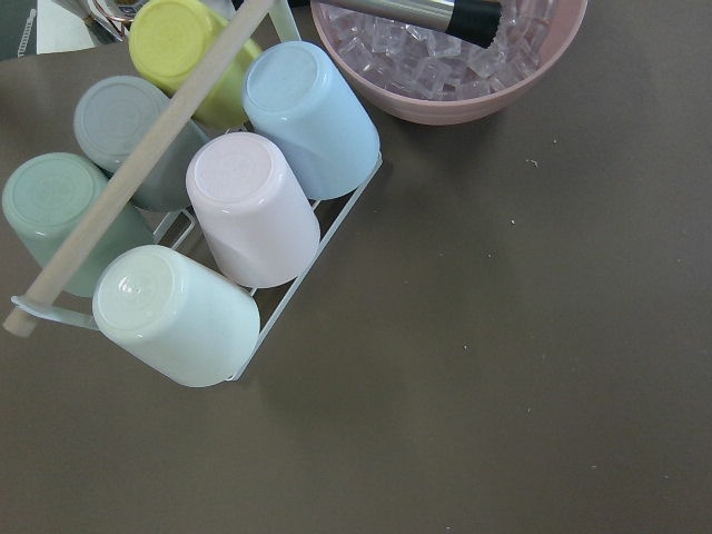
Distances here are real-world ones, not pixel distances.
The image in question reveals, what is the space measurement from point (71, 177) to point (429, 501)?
1.076 ft

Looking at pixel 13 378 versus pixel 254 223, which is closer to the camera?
pixel 254 223

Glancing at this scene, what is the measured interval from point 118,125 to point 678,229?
1.357 ft

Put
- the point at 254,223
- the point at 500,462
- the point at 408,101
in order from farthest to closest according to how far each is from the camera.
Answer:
the point at 500,462 → the point at 408,101 → the point at 254,223

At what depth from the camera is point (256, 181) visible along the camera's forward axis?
0.930 feet

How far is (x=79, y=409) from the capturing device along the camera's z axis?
0.429 metres

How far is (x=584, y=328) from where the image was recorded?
40.3cm

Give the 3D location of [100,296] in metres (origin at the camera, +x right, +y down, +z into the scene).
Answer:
(-0.136, 0.014, 0.276)

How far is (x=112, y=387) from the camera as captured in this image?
0.429 meters

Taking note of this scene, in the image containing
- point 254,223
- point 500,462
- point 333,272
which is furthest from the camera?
point 333,272

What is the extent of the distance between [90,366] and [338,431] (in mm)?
217

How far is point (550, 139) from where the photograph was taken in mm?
438

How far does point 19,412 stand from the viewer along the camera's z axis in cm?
43.3

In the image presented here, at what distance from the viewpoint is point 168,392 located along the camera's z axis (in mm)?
424

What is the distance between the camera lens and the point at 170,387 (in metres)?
0.425

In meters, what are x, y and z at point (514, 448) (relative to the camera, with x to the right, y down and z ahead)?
(0.119, 0.135, 0.390)

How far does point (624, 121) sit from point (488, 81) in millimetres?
129

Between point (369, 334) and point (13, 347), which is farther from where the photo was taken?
point (13, 347)

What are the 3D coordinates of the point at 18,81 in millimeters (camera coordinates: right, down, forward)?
(-329, -183, 501)

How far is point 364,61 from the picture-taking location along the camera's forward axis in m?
0.400

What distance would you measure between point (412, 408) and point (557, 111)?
0.913ft

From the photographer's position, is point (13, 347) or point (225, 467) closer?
point (225, 467)

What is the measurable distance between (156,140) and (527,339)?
300 millimetres
